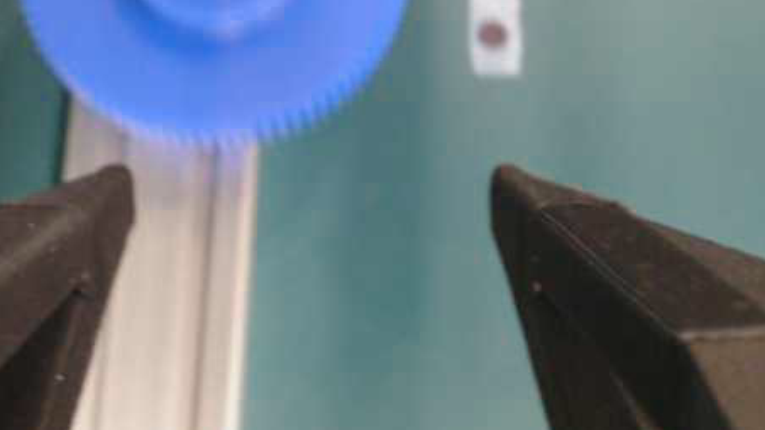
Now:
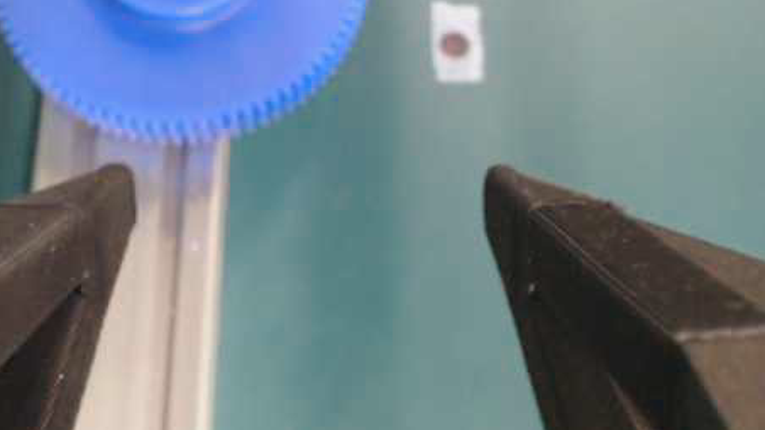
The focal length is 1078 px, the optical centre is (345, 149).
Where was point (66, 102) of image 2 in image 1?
[94, 104]
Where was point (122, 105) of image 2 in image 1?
[154, 112]
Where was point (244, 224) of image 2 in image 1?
[275, 222]
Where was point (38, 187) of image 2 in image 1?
[69, 181]
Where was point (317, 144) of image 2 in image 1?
[349, 141]
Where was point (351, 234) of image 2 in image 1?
[381, 234]
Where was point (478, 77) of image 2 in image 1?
[515, 69]
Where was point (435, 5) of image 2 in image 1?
out of view
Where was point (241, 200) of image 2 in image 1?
[272, 197]
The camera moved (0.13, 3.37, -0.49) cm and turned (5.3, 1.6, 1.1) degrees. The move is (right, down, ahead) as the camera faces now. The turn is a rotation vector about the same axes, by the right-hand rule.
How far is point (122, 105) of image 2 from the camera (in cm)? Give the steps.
Match in image 1: (154, 112)
Lens distortion: small
With the camera's turn undone = (154, 112) rotated by (-5.3, -1.6, -1.1) degrees = (123, 216)
Disparity in y = 216 - 105 = 111 px
Pixels from centre = 216 - 149 = 67 px
Depth = (focal length * move down - pixels from centre * move ahead) / disparity = (1078 * 3.37 - 67 * (-0.49)) / 111 = (3632.86 - (-32.83)) / 111 = 3665.69 / 111 = 33.0 cm
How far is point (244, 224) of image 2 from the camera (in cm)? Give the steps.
Match in image 1: (275, 222)
Lens distortion: small
With the camera's turn undone = (275, 222) rotated by (-5.3, -1.6, -1.1) degrees = (246, 325)
Disparity in y = 325 - 224 = 101 px
Pixels from centre = 325 - 149 = 176 px
Depth = (focal length * move down - pixels from centre * move ahead) / disparity = (1078 * 3.37 - 176 * (-0.49)) / 101 = (3632.86 - (-86.24)) / 101 = 3719.1 / 101 = 36.8 cm
